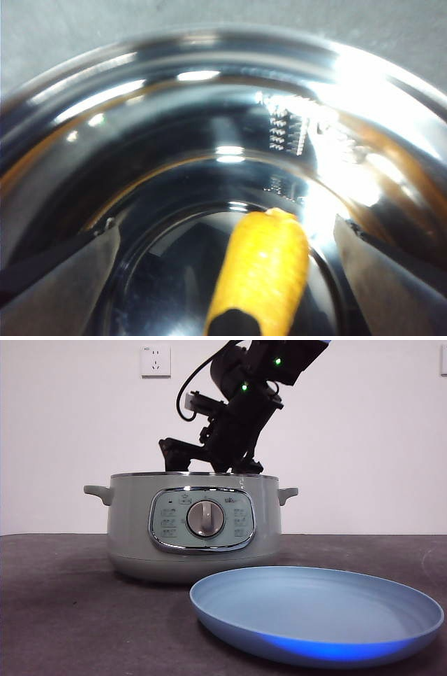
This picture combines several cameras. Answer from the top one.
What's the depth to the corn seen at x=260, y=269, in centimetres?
Approximately 13.8 centimetres
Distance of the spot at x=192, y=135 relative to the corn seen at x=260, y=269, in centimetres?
Approximately 8.2 centimetres
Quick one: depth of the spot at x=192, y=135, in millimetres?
Approximately 178 millimetres
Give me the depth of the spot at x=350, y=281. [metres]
Approximately 0.121 metres
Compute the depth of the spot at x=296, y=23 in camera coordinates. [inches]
Approximately 12.3 inches
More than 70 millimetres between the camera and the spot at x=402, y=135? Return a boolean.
True
